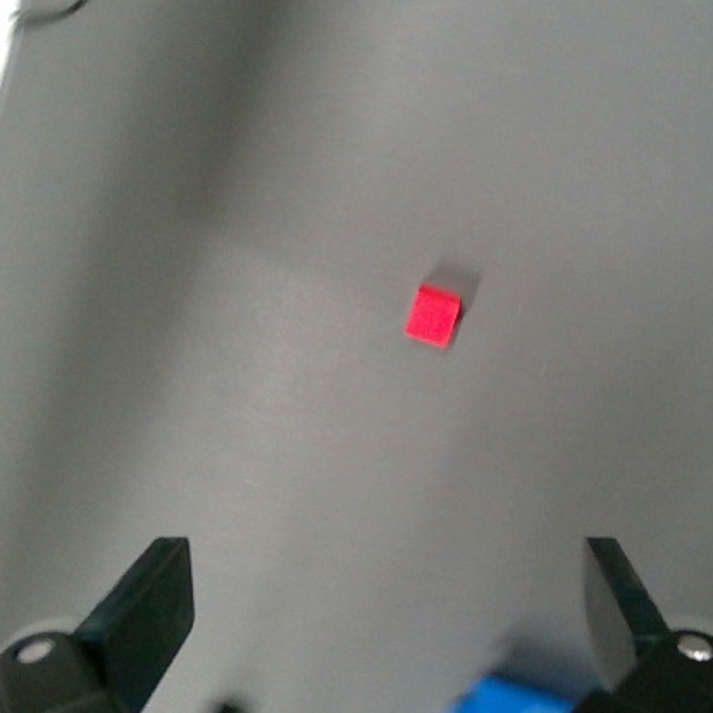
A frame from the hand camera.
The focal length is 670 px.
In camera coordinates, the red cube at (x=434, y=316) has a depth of 21.9in.
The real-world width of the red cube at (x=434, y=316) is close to 1.5in.
